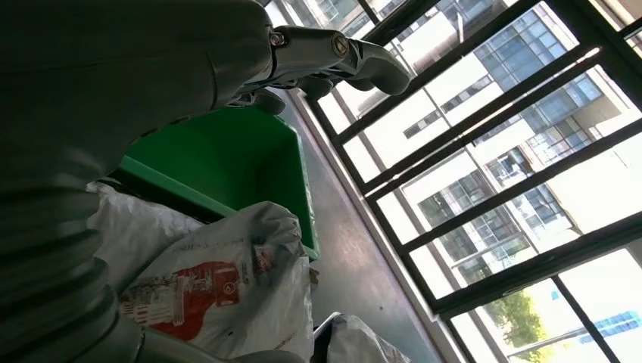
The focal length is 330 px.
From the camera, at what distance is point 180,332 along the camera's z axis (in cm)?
22.5

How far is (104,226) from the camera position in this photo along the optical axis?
0.225 metres

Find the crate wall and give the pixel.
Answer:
[226,162]
